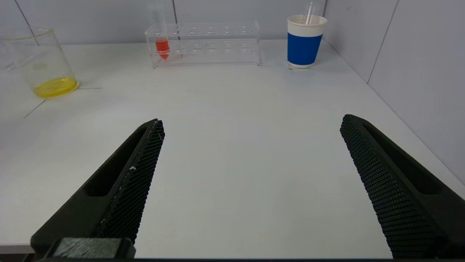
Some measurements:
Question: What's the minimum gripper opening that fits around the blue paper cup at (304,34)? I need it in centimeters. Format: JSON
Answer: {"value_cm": 6}

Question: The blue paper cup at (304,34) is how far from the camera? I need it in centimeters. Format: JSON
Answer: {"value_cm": 45}

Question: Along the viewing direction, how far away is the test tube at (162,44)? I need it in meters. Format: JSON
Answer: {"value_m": 0.50}

